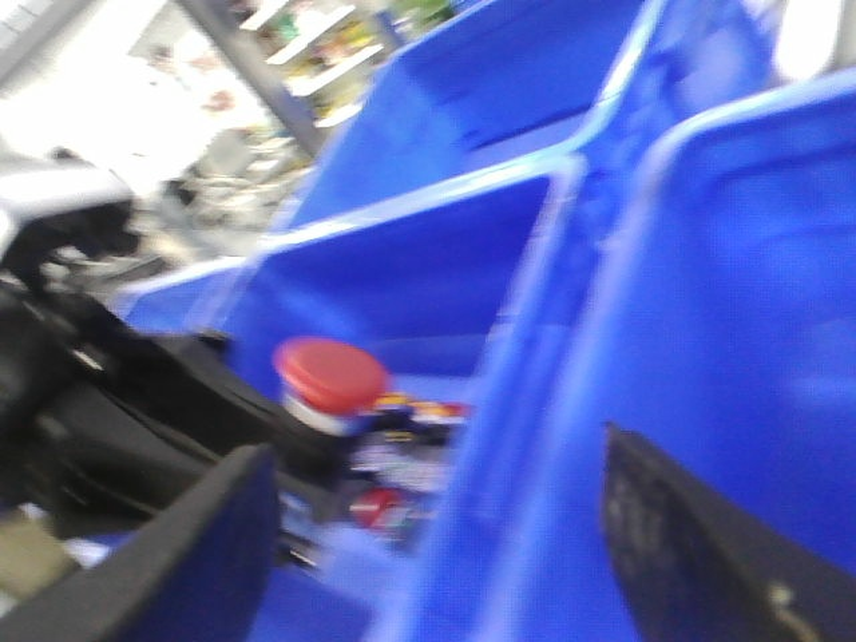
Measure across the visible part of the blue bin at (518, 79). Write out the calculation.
Actual size ≈ 43.0 cm
Edges: (356, 118), (767, 72)
Size in the image = sqrt((767 - 356)^2 + (118 - 72)^2) = 414 px
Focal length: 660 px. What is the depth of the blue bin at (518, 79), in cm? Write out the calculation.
Distance = focal length * actual size / size in the image = 660 * 43.0 / 414 = 68.6 cm
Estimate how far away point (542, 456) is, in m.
0.268
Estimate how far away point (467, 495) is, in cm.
29.4
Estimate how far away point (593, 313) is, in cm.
30.1
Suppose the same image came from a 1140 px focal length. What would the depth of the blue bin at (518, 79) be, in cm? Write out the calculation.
Distance = focal length * actual size / size in the image = 1140 * 43.0 / 414 = 118.4 cm
